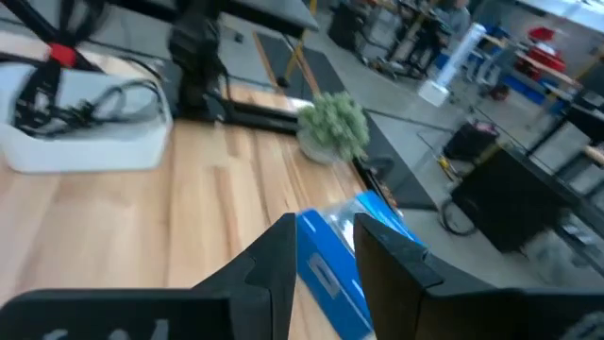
The estimated depth of pixel (330, 263) from the camera is 0.4 meters.
Measured in 3D, the distance from pixel (540, 57) to pixel (155, 76) is 5.6 meters.
The distance between the lens and pixel (243, 51) is 3.2 meters.
The depth of pixel (540, 57) is 4.5 meters.
